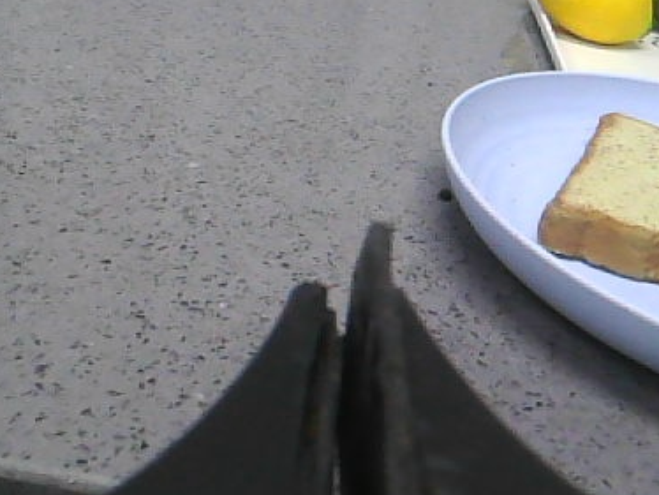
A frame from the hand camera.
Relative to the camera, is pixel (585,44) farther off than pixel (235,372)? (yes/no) Yes
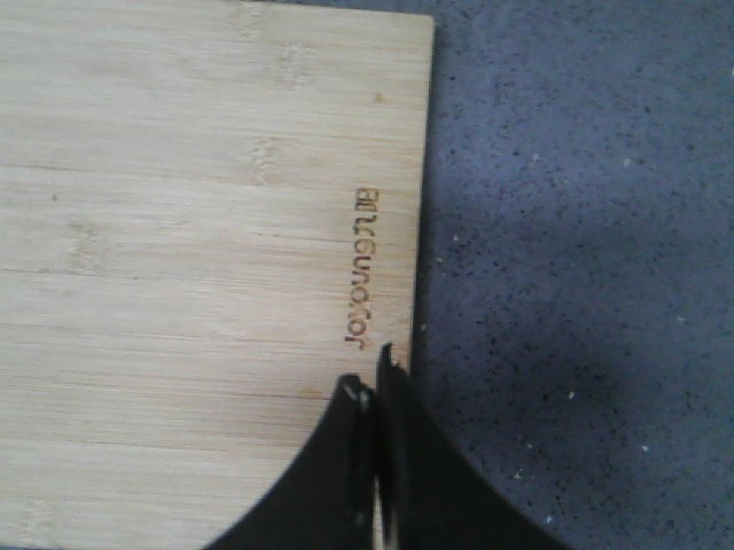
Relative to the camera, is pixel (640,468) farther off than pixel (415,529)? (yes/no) Yes
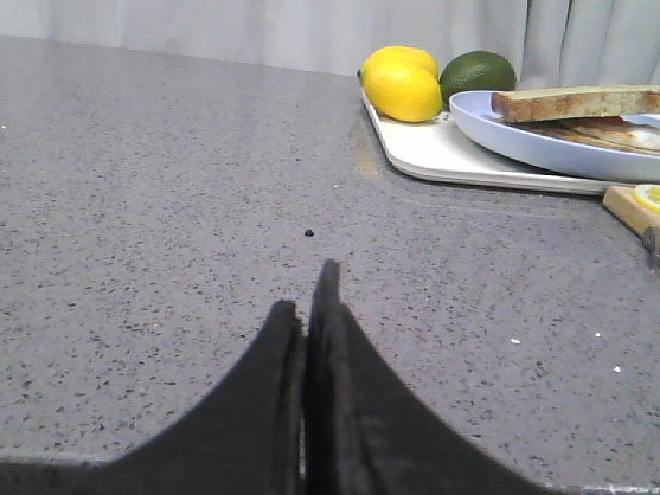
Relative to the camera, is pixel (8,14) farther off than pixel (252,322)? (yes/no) Yes
